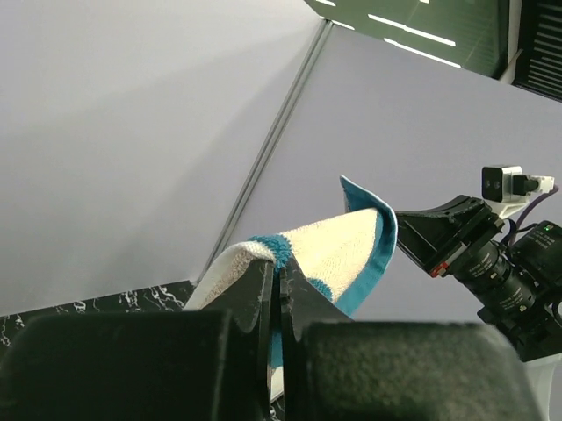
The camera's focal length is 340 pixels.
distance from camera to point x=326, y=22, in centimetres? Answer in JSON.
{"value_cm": 98.0}

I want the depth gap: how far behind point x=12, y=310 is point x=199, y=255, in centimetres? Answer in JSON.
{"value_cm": 40.0}

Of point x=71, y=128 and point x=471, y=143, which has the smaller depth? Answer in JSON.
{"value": "point x=71, y=128"}

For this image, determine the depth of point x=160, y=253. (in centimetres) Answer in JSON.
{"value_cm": 101.4}

